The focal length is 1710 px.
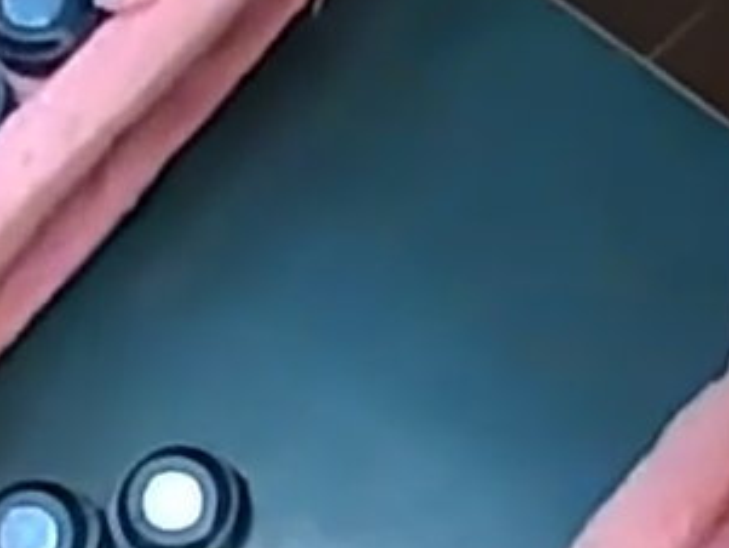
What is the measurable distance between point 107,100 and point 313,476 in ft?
0.37

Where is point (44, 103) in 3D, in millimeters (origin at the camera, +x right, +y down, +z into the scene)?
(-74, -39, 407)

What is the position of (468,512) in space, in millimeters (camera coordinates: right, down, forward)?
(27, 62, 445)

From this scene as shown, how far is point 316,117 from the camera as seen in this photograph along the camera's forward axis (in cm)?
46.4

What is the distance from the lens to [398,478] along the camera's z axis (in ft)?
1.48

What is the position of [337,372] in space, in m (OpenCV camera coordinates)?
(-0.007, 0.026, 0.458)

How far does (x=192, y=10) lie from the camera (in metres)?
0.42

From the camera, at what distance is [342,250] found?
0.46 m

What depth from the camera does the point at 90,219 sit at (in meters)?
0.44

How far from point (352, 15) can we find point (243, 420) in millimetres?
111

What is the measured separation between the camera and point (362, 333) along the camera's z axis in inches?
18.05

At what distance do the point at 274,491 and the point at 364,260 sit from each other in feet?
0.21

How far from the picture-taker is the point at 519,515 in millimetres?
442

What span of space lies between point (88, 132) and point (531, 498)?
0.14m

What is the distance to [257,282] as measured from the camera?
0.46 meters

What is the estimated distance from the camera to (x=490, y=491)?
0.45m

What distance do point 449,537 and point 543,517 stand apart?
25 mm
